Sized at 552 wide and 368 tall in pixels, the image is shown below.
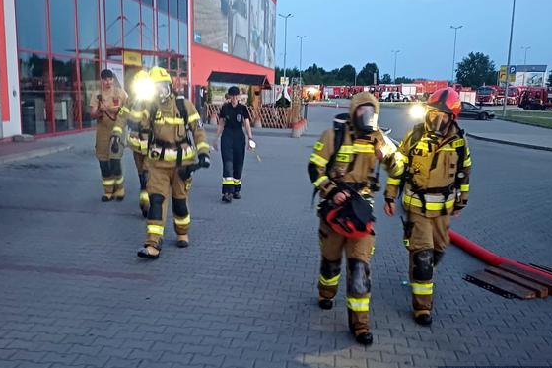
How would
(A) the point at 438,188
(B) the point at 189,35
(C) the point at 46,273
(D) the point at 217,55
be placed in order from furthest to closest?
(D) the point at 217,55 → (B) the point at 189,35 → (C) the point at 46,273 → (A) the point at 438,188

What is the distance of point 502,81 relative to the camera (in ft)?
153

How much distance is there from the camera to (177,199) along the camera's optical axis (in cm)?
566

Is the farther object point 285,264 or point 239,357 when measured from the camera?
point 285,264

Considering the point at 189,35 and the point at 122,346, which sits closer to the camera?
the point at 122,346

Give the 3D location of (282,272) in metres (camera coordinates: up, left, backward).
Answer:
(-0.89, -0.06, -5.16)

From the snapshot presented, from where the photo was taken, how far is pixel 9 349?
11.4 feet

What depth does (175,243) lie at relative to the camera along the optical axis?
5981 millimetres

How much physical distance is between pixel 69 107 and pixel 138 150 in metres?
13.2

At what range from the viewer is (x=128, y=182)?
32.3 feet

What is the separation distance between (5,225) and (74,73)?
12736 millimetres

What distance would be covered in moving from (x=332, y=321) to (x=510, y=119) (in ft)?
120

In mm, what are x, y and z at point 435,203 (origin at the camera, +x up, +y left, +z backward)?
(-157, -1272, -4109)

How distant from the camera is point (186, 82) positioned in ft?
96.4

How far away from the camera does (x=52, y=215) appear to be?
7.06 metres

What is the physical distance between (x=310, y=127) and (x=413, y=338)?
896 inches

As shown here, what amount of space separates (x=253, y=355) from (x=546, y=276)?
321 centimetres

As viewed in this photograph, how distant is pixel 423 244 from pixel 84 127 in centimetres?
1717

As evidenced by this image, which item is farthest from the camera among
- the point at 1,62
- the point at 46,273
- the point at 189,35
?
the point at 189,35

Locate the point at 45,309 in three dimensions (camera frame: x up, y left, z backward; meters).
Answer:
(-1.00, 1.85, -4.13)

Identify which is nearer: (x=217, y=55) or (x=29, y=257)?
(x=29, y=257)

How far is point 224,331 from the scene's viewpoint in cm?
386

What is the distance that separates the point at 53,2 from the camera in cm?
1633
